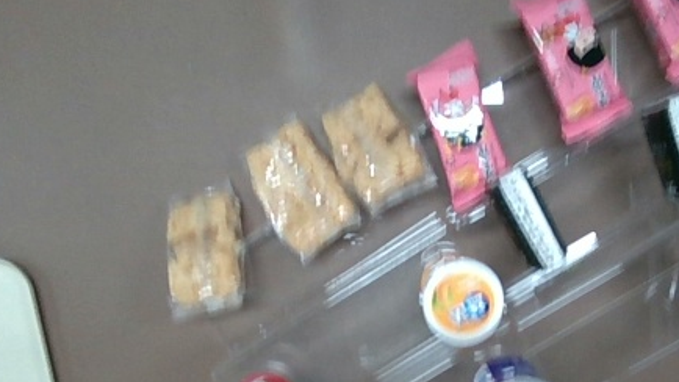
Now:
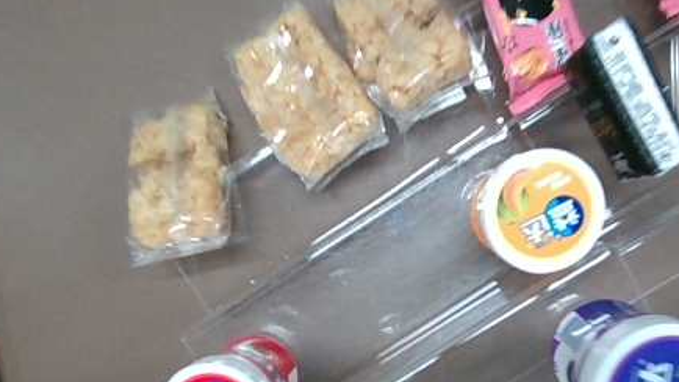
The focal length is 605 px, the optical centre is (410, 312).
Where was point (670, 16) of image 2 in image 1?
[568, 137]
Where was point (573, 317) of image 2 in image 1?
[484, 367]
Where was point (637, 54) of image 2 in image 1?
[528, 190]
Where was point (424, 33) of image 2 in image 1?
[389, 148]
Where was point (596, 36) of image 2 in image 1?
[501, 179]
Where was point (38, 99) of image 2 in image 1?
[93, 185]
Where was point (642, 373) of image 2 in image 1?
out of view
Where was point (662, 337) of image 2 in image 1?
out of view
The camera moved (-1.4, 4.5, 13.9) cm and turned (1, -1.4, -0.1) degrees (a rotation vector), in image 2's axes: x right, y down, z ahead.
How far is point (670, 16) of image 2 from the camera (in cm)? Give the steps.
Same point in image 1: (568, 137)
Lens distortion: small
Corrected for the turn = (568, 137) rotated by (-1, 1.4, 0.1) degrees = (583, 148)
Disparity in y = 148 - 16 = 132 px
Pixels from centre = 148 - 312 = -164 px
Depth = (focal length * move down - pixels from centre * move ahead) / disparity = (605 * 4.5 - (-164) * 13.9) / 132 = (2722.5 - (-2279.6)) / 132 = 5002.1 / 132 = 37.9 cm
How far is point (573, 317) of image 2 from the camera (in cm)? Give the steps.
Same point in image 1: (484, 367)
Lens distortion: small
Corrected for the turn = (484, 367) rotated by (-1, 1.4, 0.1) degrees = (499, 378)
Disparity in x = 499 - 573 = -74 px
Pixels from centre = 499 - 410 = 89 px
Depth = (focal length * move right - pixels from centre * move ahead) / disparity = (605 * (-1.4) - 89 * 13.9) / (-74) = (-847 - 1237.1) / (-74) = -2084.1 / (-74) = 28.2 cm
